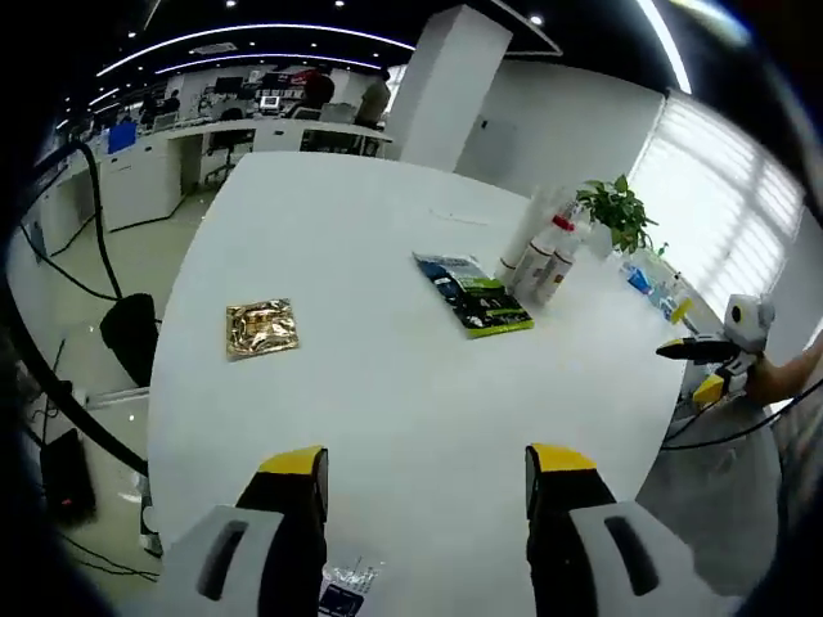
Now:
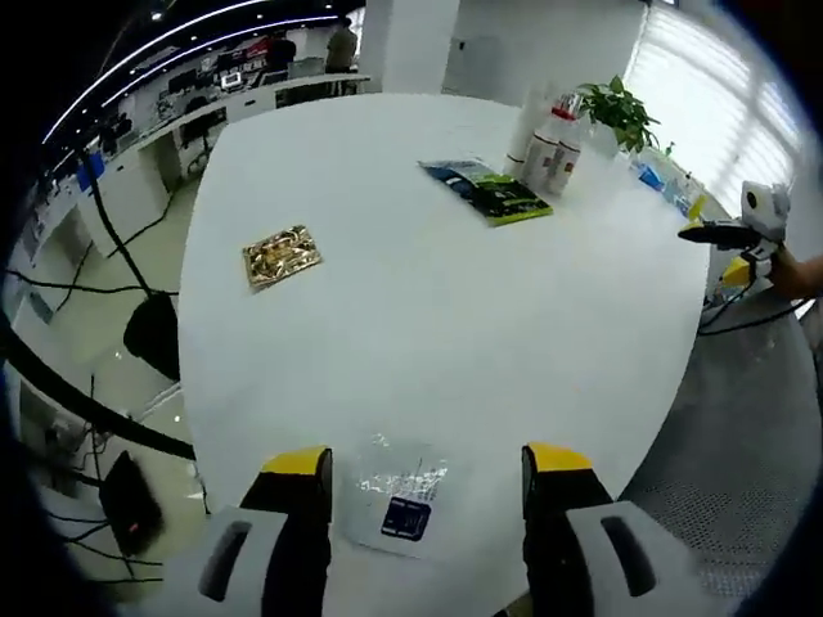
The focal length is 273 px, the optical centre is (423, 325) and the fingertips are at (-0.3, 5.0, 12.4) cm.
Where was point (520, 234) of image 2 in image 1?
[497, 347]
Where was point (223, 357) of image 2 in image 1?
[191, 412]
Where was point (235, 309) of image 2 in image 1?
[210, 369]
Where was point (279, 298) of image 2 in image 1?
[252, 372]
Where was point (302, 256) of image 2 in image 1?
[281, 336]
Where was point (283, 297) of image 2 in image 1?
[256, 372]
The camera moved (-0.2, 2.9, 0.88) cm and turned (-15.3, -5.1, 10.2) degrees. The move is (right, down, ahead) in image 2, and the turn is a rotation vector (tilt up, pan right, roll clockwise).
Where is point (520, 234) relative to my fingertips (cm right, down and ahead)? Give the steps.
In image 1: (497, 347)
Lens distortion: too large to triangulate
Estimated depth ≈ 25.7 cm
Right of the camera ≈ 9.9 cm
Down from the camera ≈ -9.4 cm
Offset = (right, down, depth) − fingertips = (9.9, -9.4, 25.7) − (-0.3, 5.0, 12.4) = (10.2, -14.4, 13.3) cm
Between the fingers? no
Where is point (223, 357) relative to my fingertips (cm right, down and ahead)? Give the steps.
In image 1: (191, 412)
Lens distortion: too large to triangulate
Estimated depth ≈ 14.8 cm
Right of the camera ≈ -13.7 cm
Down from the camera ≈ 2.2 cm
Offset = (right, down, depth) − fingertips = (-13.7, 2.2, 14.8) − (-0.3, 5.0, 12.4) = (-13.4, -2.8, 2.4) cm
Between the fingers? no
